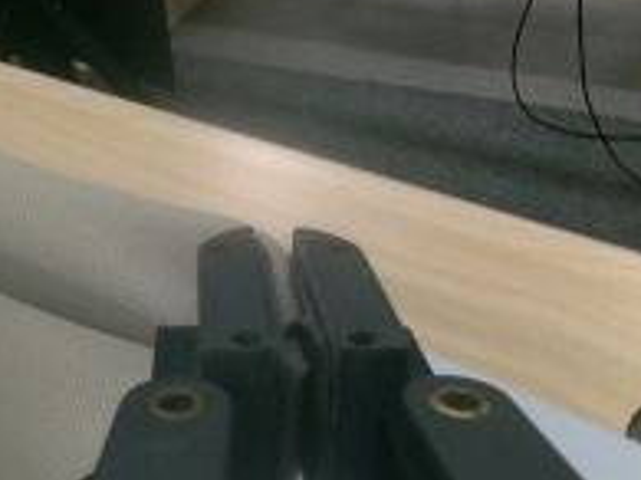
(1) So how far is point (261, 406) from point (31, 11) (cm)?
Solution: 137.8 cm.
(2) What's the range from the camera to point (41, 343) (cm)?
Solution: 15.5 cm.
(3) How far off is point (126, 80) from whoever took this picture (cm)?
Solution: 134.0 cm.
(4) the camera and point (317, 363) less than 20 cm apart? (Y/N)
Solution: Y.
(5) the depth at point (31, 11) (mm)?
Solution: 1269 mm.
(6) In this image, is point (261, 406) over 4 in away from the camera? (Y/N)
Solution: N.
